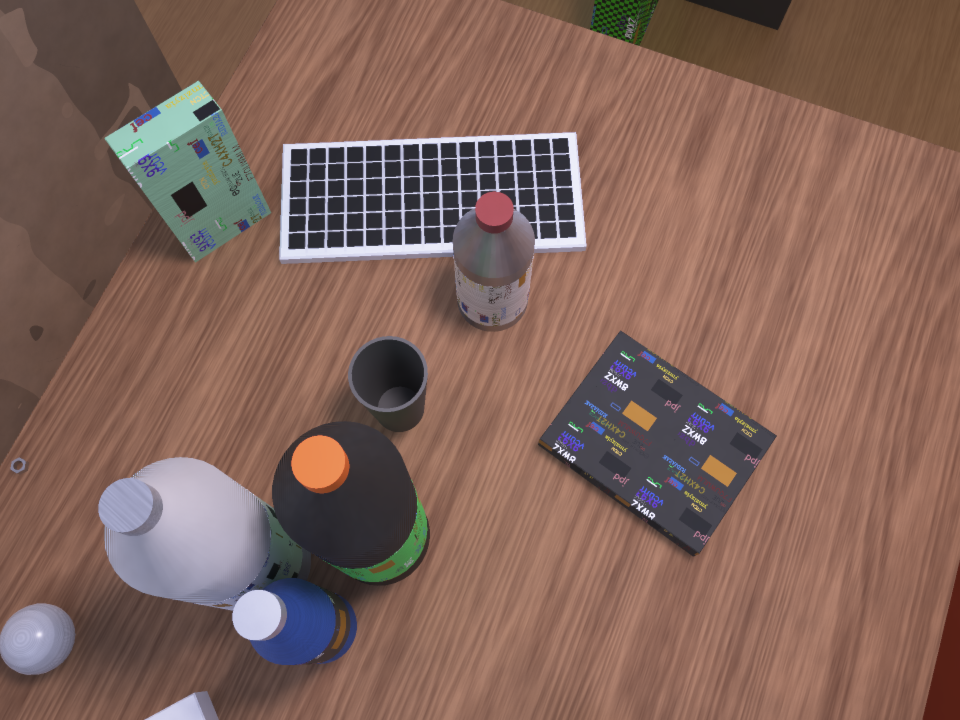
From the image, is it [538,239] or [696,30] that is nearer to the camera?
[538,239]

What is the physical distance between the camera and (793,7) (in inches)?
77.06

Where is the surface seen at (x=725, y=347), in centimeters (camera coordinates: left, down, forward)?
(-23.5, -1.2, 84.2)

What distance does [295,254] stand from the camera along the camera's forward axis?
0.861 metres

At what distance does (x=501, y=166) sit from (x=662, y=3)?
1290mm

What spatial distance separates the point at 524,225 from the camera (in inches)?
28.68

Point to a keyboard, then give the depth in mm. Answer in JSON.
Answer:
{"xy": [423, 194], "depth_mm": 878}

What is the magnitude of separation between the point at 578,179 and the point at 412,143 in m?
0.173

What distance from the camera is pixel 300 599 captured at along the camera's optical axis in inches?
23.86

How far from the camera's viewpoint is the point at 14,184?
1.210m

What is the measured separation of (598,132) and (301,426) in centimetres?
42.8

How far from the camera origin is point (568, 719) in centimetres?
73.7

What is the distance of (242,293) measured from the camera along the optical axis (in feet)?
2.831

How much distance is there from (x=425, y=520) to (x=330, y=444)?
9.93 inches

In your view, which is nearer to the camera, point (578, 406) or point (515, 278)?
point (515, 278)

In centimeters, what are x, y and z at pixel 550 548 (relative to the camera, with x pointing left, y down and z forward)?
(-6.3, 16.7, 78.3)

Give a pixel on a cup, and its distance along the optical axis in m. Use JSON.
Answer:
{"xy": [390, 381], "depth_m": 0.812}

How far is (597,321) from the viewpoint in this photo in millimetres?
851
